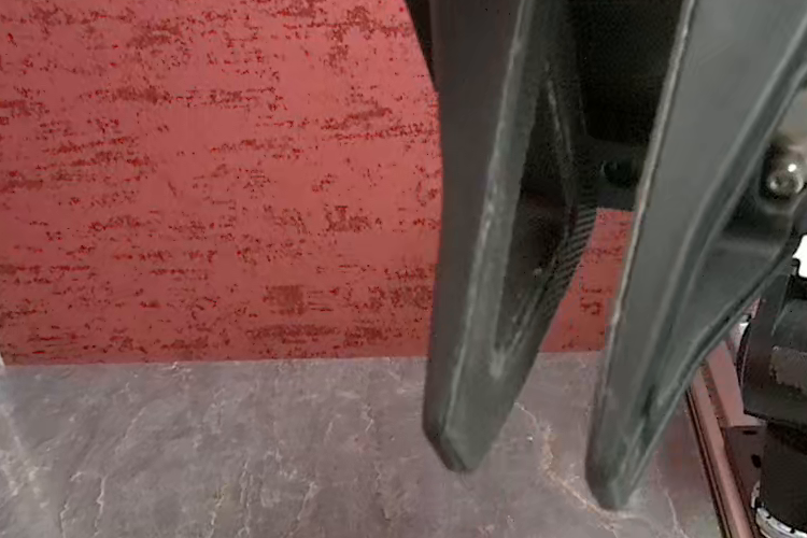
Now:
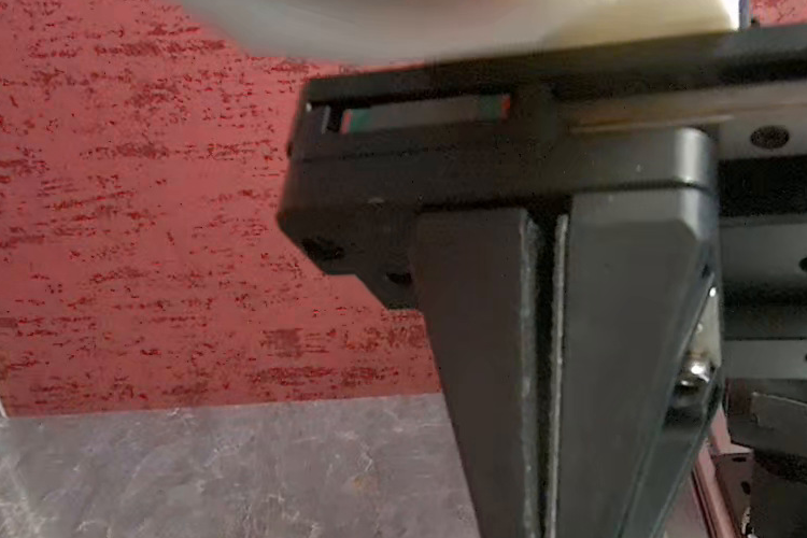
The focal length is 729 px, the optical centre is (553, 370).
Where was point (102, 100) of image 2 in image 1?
[103, 40]
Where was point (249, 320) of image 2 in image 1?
[251, 274]
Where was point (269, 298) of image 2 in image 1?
[272, 253]
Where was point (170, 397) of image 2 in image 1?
[169, 351]
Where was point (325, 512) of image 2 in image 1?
[323, 471]
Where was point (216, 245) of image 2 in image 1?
[218, 196]
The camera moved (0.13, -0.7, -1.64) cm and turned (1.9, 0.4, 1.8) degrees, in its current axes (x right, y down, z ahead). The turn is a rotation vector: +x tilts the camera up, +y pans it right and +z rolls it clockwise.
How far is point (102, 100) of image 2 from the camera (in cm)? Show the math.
Match in image 1: (103, 40)
Lens distortion: small, but non-square pixels can throw off triangulation
Depth ≈ 65.7 cm
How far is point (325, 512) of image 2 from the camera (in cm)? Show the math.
Match in image 1: (323, 471)
Lens distortion: small, but non-square pixels can throw off triangulation
Depth ≈ 54.0 cm
